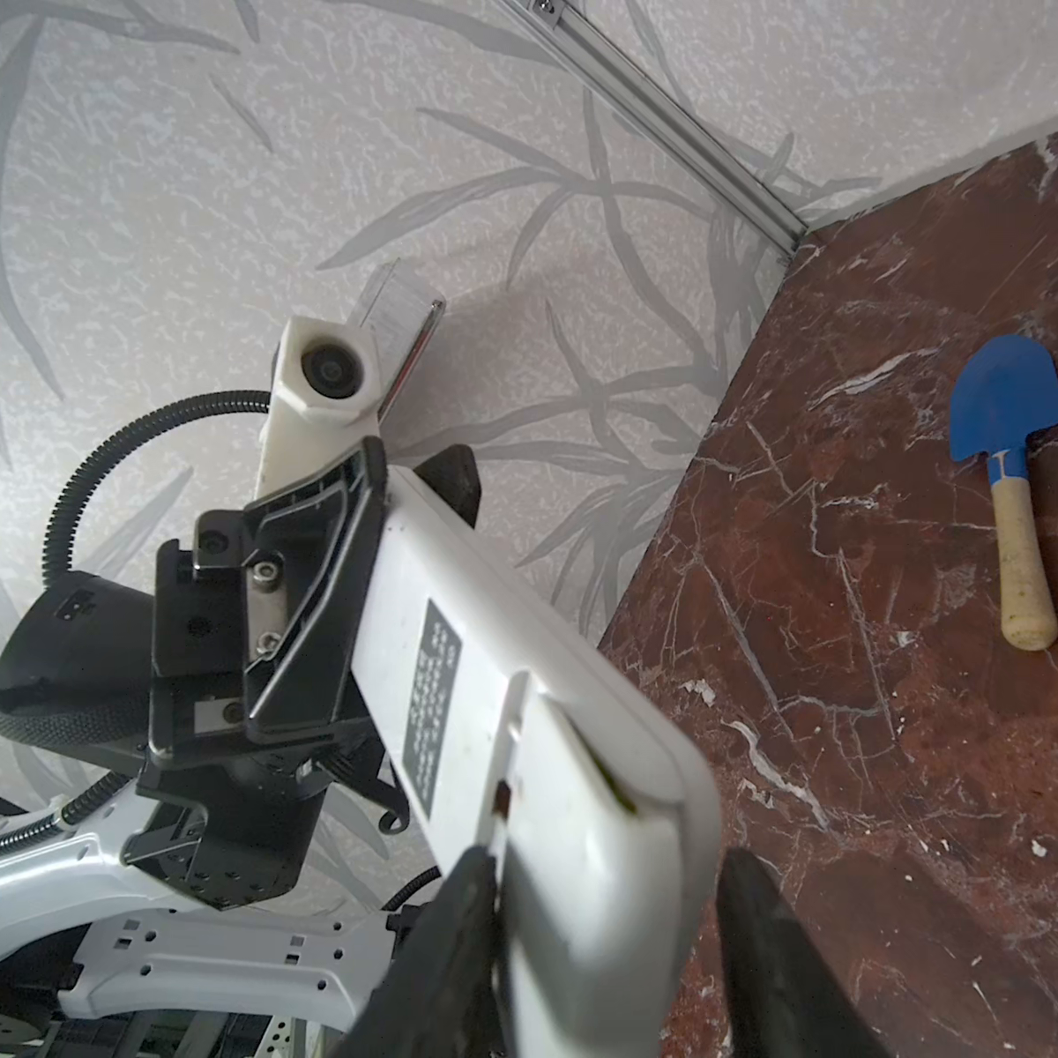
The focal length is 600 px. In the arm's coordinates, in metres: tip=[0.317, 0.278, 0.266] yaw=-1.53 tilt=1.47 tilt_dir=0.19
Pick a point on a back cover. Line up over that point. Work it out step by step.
Back cover: pixel (570, 856)
Where the gripper would land: (593, 874)
Gap right in the picture ≈ 0.017 m, ignoring height (the point only appears left of the landing spot because of the viewpoint)
Gap up in the picture ≈ -0.008 m, ignoring height (the point only appears above the landing spot because of the viewpoint)
Picture right, in the arm's axes = (cos(yaw), sin(yaw)) = (cos(-1.53), sin(-1.53)) = (0.041, -0.999)
Picture up, in the arm's axes = (-sin(yaw), cos(yaw)) = (0.999, 0.041)
Move = gap right * picture right + gap up * picture up = 0.017 * (0.041, -0.999) + (-0.008) * (0.999, 0.041) = (-0.007, -0.017) m
Goal = tip + move = (0.317, 0.278) + (-0.007, -0.017) = (0.310, 0.261) m
Length of the move = sqrt((-0.007)^2 + (-0.017)^2) = 0.018 m
Lined up already (within 0.02 m)? 0.018 < 0.02, so yes
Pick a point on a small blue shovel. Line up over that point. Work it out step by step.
Small blue shovel: pixel (1004, 404)
Where the gripper would land: (593, 874)
Gap right in the picture ≈ 0.094 m
Gap up in the picture ≈ 0.287 m
Picture right, in the arm's axes = (cos(yaw), sin(yaw)) = (cos(-1.53), sin(-1.53)) = (0.041, -0.999)
Picture up, in the arm's axes = (-sin(yaw), cos(yaw)) = (0.999, 0.041)
Move = gap right * picture right + gap up * picture up = 0.094 * (0.041, -0.999) + 0.287 * (0.999, 0.041) = (0.291, -0.082) m
Goal = tip + move = (0.317, 0.278) + (0.291, -0.082) = (0.608, 0.196) m
Length of the move = sqrt(0.291^2 + (-0.082)^2) = 0.302 m
Lined up already (within 0.02 m)? 0.302 >= 0.02, so no
